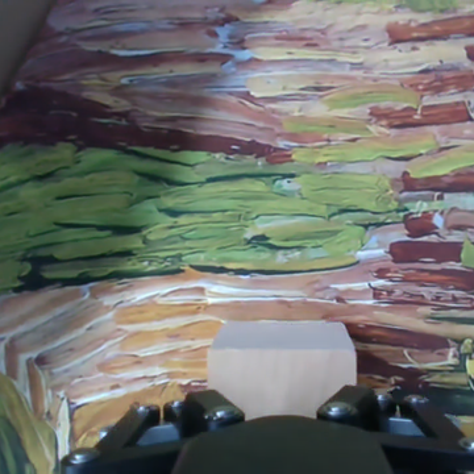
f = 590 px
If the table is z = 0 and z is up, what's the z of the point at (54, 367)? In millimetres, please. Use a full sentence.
Measured up from the table, the point at (54, 367) is at 0 mm.

